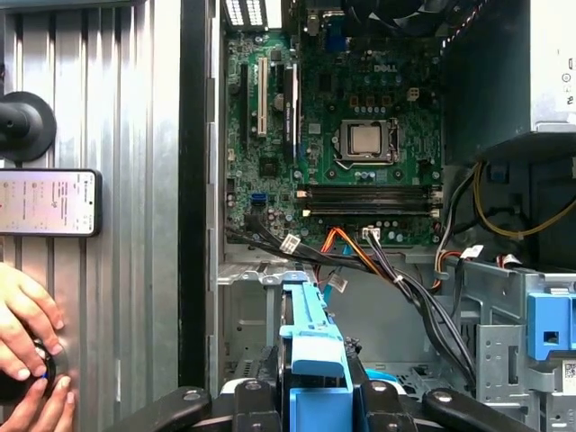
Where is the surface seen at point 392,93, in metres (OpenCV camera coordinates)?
(0.119, -0.144, 0.402)

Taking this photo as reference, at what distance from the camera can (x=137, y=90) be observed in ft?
1.38

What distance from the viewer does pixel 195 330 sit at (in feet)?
0.81

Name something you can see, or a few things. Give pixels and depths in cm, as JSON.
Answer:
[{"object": "cage", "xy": [256, 307], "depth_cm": 41.6}, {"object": "phone", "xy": [49, 202], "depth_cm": 41.1}]

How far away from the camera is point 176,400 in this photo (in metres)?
0.10

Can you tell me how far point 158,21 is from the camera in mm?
419

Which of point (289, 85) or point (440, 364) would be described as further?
point (440, 364)

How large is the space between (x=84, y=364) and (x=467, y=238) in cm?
47.9

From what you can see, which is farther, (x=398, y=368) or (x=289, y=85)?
(x=398, y=368)

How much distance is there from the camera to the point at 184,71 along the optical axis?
248 millimetres

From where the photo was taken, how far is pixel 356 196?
0.39 metres

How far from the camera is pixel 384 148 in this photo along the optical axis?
0.40 meters

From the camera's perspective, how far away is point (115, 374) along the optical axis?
423mm

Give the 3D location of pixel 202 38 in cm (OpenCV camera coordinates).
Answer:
(-6.0, -12.8, 24.9)

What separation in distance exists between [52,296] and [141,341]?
0.12 m

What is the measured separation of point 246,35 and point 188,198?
25.4 cm

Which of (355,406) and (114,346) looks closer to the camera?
(355,406)

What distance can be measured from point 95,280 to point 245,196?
8.14 inches
